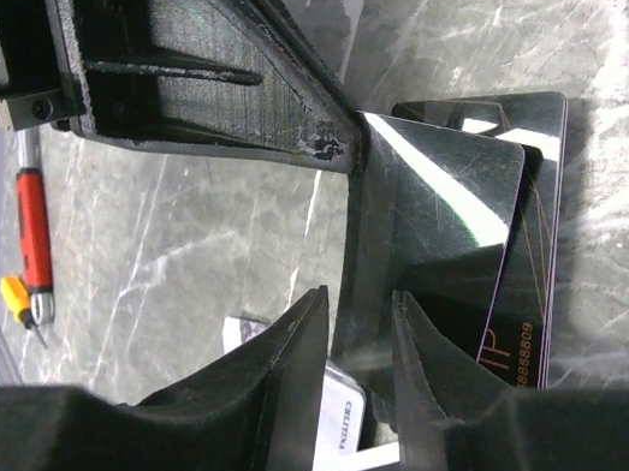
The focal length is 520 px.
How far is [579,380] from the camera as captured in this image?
12.1cm

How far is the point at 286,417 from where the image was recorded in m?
0.090

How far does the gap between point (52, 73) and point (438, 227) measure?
4.83 inches

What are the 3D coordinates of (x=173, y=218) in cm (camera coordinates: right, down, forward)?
(-7.4, -0.9, 29.0)

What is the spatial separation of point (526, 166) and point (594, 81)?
0.083 feet

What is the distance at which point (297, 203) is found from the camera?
0.677 ft

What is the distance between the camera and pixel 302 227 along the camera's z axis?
20.4cm

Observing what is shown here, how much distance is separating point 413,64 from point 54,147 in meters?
0.381

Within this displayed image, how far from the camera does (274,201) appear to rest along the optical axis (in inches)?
8.58

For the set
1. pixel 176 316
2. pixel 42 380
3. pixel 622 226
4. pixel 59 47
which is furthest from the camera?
pixel 42 380

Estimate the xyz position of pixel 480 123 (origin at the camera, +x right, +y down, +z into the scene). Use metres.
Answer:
(0.043, -0.029, 0.131)

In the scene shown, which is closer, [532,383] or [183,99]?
[532,383]

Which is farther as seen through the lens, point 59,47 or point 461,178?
point 59,47

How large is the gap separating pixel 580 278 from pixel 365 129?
7.3 cm

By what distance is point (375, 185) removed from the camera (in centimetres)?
15.7

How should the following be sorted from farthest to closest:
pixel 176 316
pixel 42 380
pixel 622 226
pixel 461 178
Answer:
pixel 42 380 → pixel 176 316 → pixel 461 178 → pixel 622 226

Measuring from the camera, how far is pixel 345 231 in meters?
0.185

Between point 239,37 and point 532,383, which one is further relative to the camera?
point 239,37

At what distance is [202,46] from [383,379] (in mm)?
113

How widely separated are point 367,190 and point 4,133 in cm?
59.6

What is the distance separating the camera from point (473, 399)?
0.072 meters

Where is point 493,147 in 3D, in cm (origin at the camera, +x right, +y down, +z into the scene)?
(4.5, -2.2, 12.7)

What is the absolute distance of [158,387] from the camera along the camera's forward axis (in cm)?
31.5
